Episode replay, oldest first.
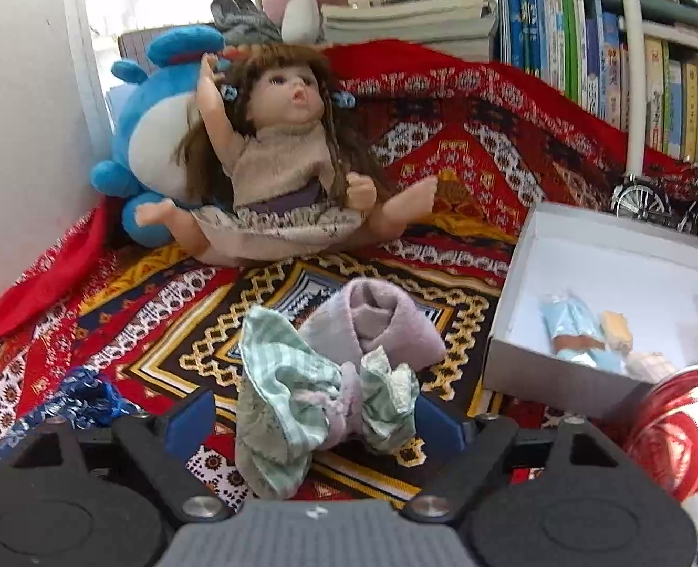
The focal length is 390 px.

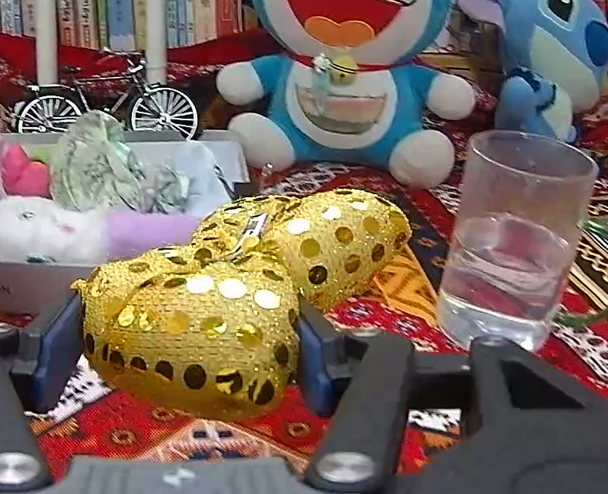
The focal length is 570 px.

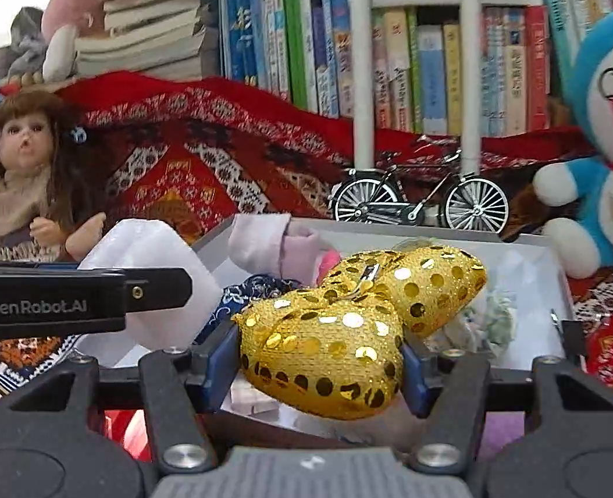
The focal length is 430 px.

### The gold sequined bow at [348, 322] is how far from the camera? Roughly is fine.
roughly 12 centimetres

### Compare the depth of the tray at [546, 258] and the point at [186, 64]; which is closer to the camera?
the tray at [546, 258]

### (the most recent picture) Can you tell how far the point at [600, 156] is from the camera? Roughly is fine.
roughly 31 centimetres

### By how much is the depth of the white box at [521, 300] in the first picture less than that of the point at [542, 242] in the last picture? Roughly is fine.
7 centimetres

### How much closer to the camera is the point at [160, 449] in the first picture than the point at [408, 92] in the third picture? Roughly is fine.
37 centimetres

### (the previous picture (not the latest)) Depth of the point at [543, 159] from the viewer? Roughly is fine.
roughly 30 centimetres

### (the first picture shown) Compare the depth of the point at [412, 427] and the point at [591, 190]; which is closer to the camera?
the point at [412, 427]

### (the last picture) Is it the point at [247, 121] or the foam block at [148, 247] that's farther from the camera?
the point at [247, 121]

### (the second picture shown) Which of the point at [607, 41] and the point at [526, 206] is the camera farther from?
the point at [607, 41]

